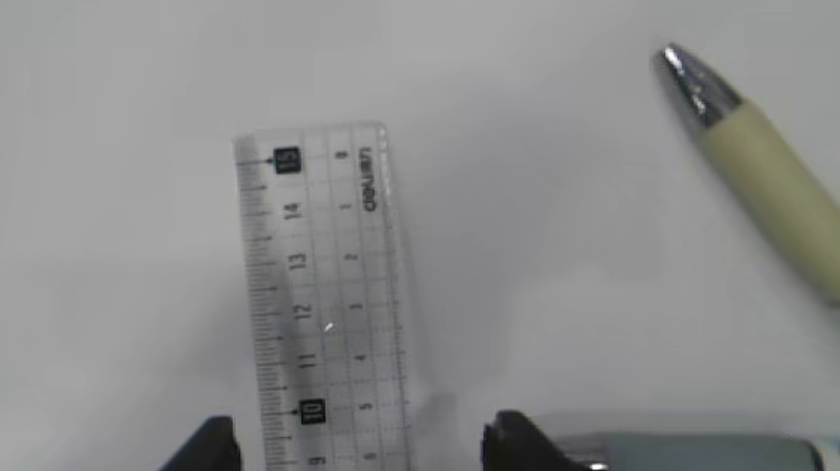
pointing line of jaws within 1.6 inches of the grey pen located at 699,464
No
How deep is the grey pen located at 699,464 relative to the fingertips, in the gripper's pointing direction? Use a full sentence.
Depth-wise, along the approach, the grey pen located at 699,464 lies in front of the fingers by 0.5 inches.
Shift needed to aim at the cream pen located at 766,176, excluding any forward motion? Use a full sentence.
Depth aside, aligning with the cream pen located at 766,176 needs a move of 2.9 inches right and 1.4 inches up.
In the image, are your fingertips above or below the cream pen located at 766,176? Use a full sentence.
In the image, the fingertips are below the cream pen located at 766,176.
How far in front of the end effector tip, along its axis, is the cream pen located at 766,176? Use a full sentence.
To be level with the cream pen located at 766,176, the gripper must still advance 1.0 inches.
